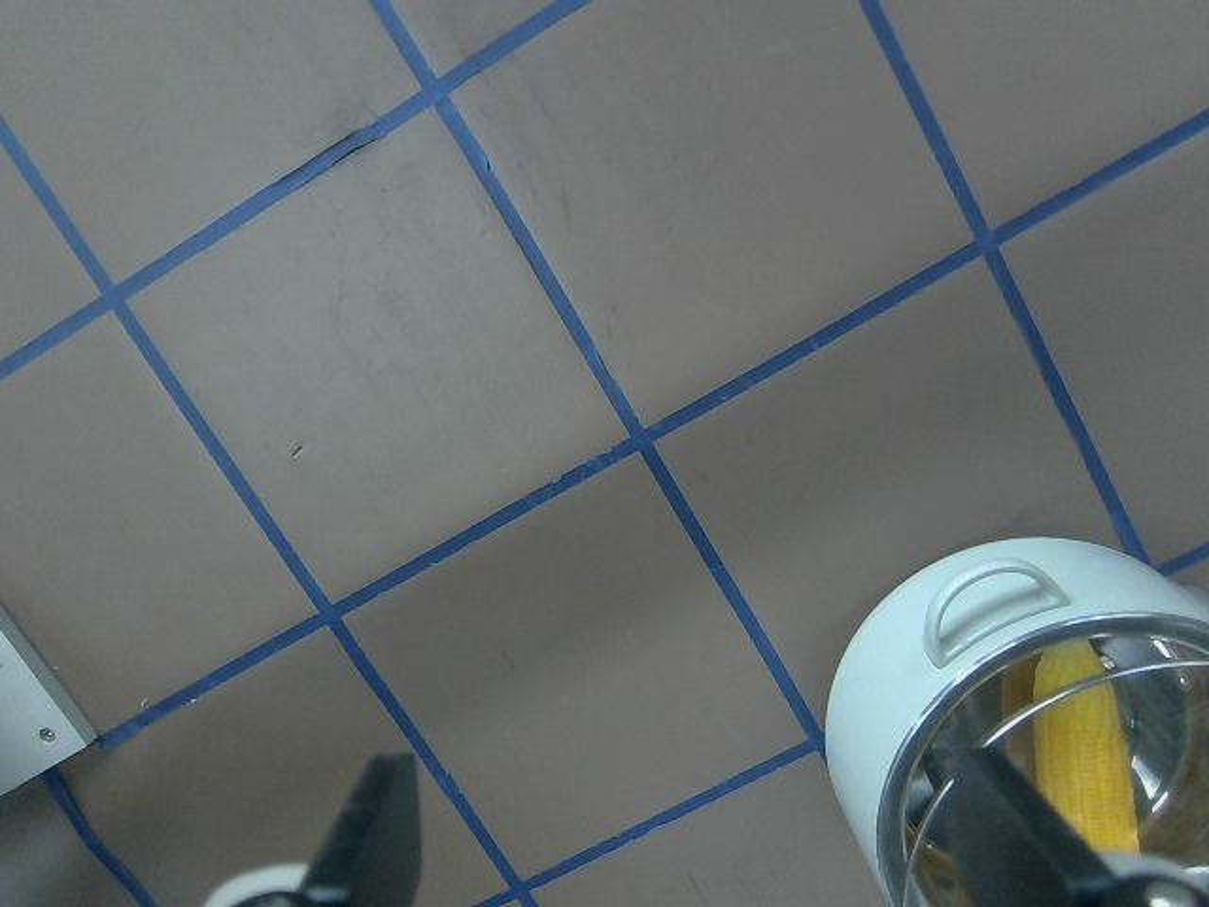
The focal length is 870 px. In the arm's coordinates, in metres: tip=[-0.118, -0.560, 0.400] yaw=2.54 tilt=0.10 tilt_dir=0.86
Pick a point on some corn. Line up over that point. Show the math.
Corn: at (1081, 760)
Spot straight below the gripper: (636, 419)
Offset right in the picture ~ 0.251 m
Offset up in the picture ~ -0.183 m
Picture right, in the arm's axes = (cos(yaw), sin(yaw)) = (cos(2.54), sin(2.54)) = (-0.824, 0.566)
Picture up, in the arm's axes = (-sin(yaw), cos(yaw)) = (-0.566, -0.824)
Move = offset right * picture right + offset up * picture up = 0.251 * (-0.824, 0.566) + (-0.183) * (-0.566, -0.824) = (-0.103, 0.293) m
Target = tip + move = (-0.118, -0.560) + (-0.103, 0.293) = (-0.221, -0.267) m
Length of the move = sqrt((-0.103)**2 + 0.293**2) = 0.311 m
Lined up already (within 0.02 m)? 0.311 >= 0.02, so no
